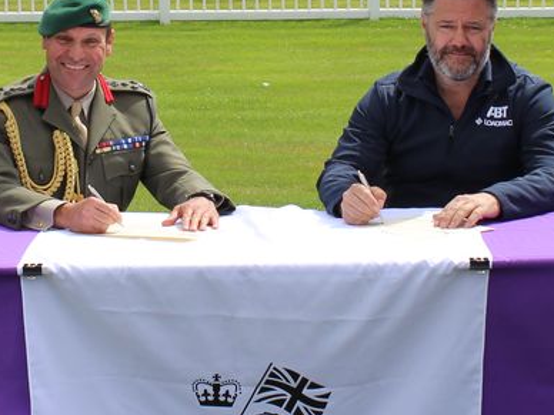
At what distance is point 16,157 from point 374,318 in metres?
1.27

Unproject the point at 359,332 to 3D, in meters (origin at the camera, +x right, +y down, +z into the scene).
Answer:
(0.20, 0.30, 4.22)

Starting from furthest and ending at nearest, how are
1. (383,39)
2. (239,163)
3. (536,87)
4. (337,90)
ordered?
(383,39) > (337,90) > (239,163) > (536,87)

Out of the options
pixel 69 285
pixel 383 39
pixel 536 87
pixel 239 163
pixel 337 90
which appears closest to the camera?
pixel 69 285

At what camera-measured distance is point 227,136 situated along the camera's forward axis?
9.90 meters

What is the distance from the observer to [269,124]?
10.2m

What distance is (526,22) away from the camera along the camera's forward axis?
1434 centimetres

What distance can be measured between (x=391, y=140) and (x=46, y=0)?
10104mm

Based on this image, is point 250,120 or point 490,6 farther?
point 250,120

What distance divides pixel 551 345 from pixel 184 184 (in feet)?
4.25

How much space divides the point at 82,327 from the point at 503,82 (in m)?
1.50

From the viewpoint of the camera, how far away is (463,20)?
4.81 meters

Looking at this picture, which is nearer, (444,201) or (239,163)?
(444,201)

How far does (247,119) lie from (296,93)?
3.20 ft

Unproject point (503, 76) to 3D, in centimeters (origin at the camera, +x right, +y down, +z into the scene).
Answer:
(65, -38, 498)

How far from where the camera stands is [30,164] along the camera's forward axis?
4942 mm

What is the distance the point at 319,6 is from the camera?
1500 centimetres

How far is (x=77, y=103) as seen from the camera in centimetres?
503

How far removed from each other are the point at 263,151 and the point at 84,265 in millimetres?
5299

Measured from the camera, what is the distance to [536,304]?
13.9 feet

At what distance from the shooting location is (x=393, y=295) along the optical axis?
166 inches

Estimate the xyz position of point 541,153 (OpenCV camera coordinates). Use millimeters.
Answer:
(751, -154, 4937)
